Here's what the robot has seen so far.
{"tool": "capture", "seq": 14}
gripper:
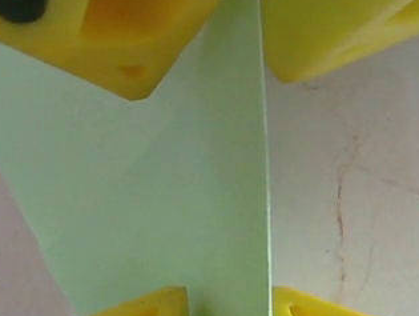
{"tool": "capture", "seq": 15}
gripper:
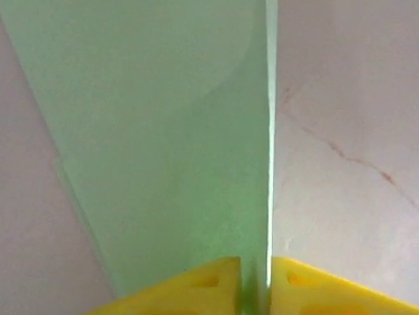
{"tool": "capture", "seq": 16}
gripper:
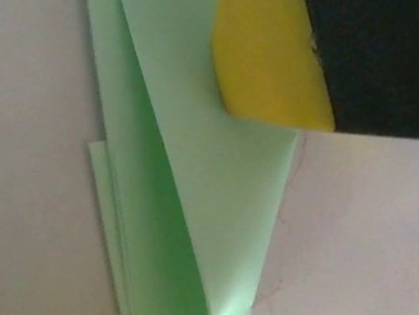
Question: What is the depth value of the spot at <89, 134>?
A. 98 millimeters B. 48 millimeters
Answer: A

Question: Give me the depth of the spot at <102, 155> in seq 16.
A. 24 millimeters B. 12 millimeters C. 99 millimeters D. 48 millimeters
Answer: C

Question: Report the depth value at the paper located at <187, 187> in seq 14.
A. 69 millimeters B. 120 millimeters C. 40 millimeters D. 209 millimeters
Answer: B

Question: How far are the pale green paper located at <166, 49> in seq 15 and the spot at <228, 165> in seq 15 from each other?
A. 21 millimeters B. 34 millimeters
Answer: B

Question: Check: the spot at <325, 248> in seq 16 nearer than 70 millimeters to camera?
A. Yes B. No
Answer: B

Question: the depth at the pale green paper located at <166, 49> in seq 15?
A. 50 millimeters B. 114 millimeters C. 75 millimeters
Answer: B

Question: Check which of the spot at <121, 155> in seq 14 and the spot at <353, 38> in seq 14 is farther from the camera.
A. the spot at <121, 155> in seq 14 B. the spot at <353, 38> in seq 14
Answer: A

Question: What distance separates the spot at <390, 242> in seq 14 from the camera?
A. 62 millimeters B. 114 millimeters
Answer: B

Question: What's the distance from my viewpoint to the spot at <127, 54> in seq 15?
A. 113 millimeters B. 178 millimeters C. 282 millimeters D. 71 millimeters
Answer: A

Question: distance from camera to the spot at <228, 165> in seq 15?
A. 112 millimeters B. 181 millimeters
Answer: A

